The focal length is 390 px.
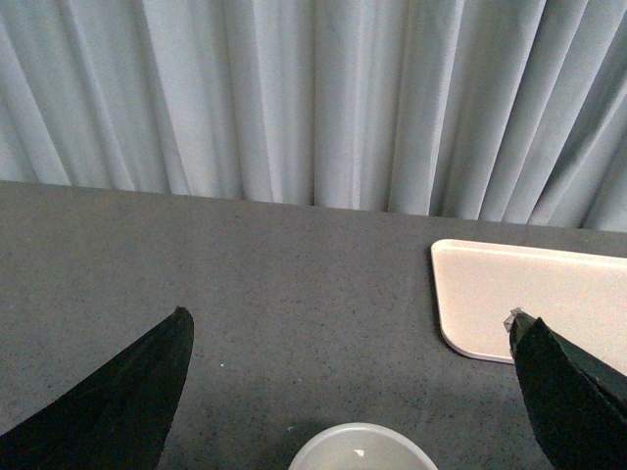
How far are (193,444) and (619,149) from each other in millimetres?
685

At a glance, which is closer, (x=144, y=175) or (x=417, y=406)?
(x=417, y=406)

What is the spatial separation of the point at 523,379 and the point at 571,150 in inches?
24.15

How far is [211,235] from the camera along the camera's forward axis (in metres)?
0.610

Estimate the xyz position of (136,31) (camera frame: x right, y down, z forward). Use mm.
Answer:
(-262, -311, 576)

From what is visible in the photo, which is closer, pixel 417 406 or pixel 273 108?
pixel 417 406

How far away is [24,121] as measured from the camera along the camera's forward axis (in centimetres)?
67.0

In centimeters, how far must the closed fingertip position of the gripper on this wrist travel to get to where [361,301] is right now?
37.9

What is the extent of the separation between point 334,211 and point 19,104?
0.563 metres

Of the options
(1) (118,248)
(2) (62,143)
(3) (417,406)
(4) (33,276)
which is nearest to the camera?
(3) (417,406)

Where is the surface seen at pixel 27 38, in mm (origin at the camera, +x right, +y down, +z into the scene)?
(-441, -313, 600)

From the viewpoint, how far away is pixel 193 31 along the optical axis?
0.578m

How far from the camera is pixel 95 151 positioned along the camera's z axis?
718 mm

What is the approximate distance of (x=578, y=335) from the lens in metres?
0.423

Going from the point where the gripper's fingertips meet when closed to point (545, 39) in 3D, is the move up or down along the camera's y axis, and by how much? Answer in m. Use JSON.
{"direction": "up", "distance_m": 0.272}

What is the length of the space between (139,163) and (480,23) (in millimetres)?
599

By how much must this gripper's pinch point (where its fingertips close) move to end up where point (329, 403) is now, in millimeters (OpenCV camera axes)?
(6, 126, 250)

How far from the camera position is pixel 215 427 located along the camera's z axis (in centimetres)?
33.0

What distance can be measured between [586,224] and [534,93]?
0.274m

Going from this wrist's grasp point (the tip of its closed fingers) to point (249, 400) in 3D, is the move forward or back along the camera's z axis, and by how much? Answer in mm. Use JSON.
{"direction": "forward", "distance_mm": 250}

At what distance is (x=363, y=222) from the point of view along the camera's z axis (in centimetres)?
65.6

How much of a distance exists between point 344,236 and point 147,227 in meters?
0.318

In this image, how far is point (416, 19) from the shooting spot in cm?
51.1

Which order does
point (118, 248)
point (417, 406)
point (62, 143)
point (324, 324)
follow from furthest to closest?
1. point (62, 143)
2. point (118, 248)
3. point (324, 324)
4. point (417, 406)

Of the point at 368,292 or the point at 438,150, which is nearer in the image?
the point at 368,292

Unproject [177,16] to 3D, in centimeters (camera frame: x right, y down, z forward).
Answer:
(-19.4, -32.2, 55.5)

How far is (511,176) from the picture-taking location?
59.7 cm
